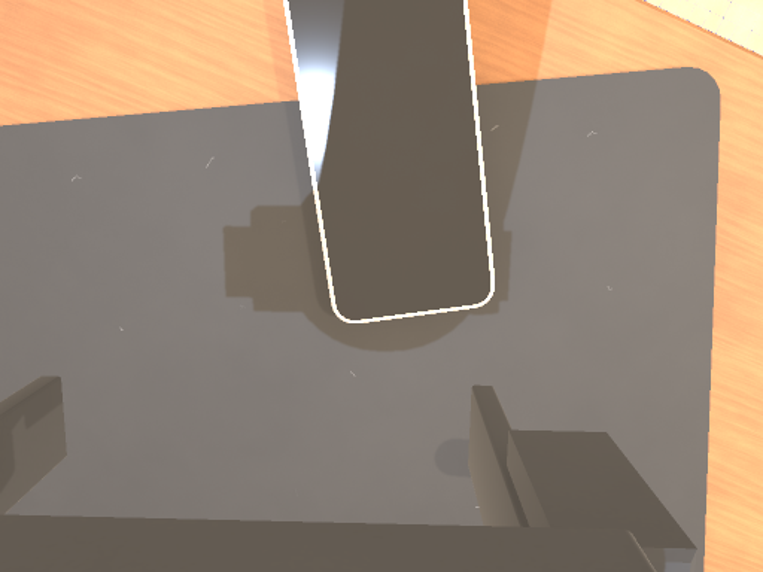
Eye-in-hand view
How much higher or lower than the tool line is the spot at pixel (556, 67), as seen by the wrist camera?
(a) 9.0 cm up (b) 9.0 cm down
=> a
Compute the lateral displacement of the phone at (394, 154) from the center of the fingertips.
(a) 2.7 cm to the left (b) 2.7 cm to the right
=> b
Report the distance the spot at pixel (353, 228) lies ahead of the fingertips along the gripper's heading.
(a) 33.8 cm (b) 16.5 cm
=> b
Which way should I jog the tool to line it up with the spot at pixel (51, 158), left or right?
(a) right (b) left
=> b
